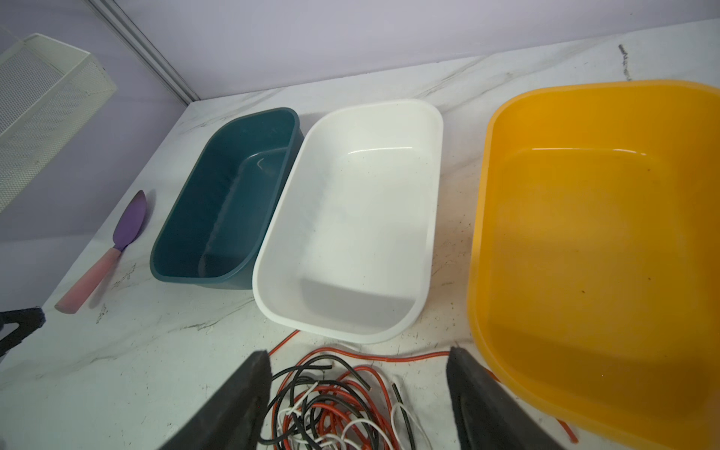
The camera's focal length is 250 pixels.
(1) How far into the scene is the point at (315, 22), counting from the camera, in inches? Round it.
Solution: approximately 17 in
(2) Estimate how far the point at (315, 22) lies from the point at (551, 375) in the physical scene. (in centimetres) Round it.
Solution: approximately 54 cm
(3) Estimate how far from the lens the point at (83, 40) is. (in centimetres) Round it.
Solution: approximately 50 cm
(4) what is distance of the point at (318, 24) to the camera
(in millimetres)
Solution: approximately 438 mm
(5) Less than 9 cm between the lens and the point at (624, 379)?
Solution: no
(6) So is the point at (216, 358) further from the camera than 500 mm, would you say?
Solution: no
